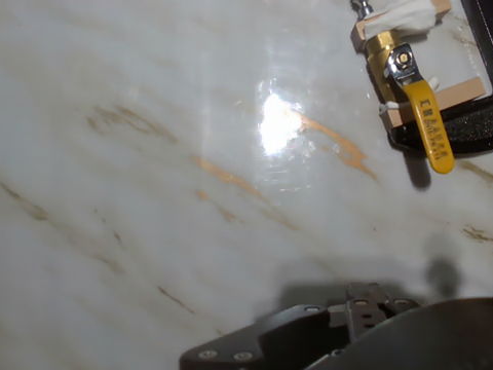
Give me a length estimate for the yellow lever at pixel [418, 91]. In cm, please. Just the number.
6.7
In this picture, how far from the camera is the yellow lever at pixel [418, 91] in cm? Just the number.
32.5
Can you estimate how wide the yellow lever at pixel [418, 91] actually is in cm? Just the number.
1.7
